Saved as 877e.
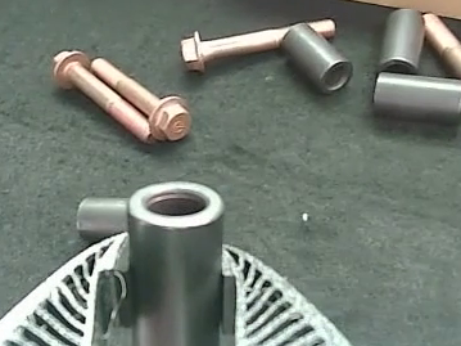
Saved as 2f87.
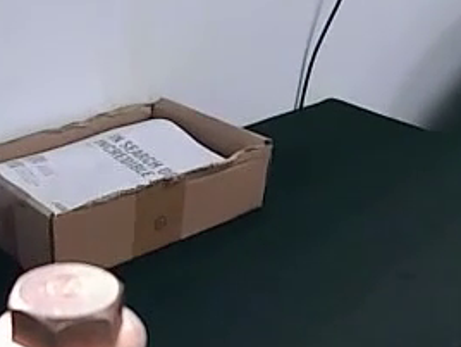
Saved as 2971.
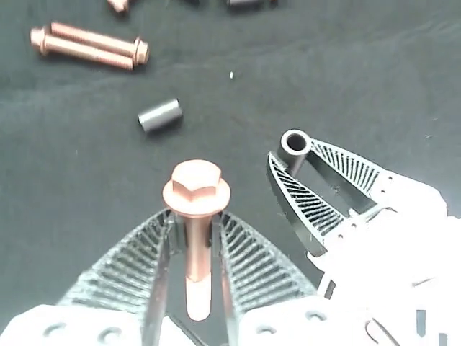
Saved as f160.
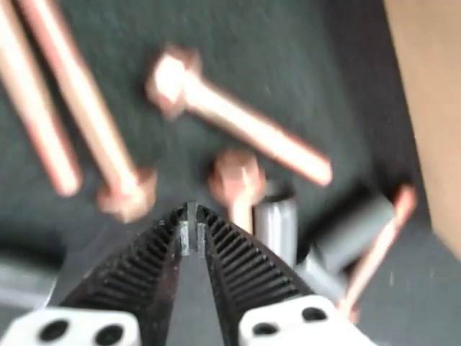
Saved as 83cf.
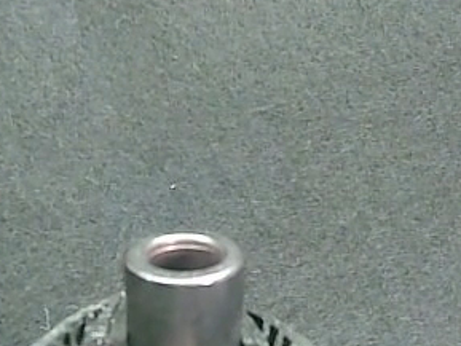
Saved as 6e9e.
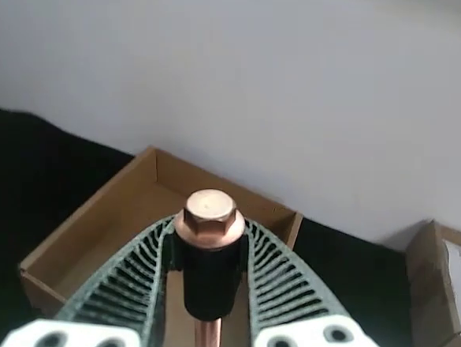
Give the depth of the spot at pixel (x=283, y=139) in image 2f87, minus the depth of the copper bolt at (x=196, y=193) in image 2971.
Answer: 59.7cm
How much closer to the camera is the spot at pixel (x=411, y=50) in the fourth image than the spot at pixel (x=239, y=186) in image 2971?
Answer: 18.9cm
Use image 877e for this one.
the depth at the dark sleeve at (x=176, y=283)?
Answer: ~11.4cm
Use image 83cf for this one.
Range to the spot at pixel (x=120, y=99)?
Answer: ~21.0cm
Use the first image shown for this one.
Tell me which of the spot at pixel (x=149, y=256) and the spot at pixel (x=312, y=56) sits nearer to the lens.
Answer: the spot at pixel (x=149, y=256)
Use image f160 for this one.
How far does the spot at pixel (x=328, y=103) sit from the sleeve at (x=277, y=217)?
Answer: ~4.7cm
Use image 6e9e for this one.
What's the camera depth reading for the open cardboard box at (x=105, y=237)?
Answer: ~32.2cm
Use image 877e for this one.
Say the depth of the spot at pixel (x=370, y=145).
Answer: ~26.5cm
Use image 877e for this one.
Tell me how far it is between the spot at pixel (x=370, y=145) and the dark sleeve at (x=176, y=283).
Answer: ~17.1cm
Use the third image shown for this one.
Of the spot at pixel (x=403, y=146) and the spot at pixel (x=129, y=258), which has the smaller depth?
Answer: the spot at pixel (x=129, y=258)
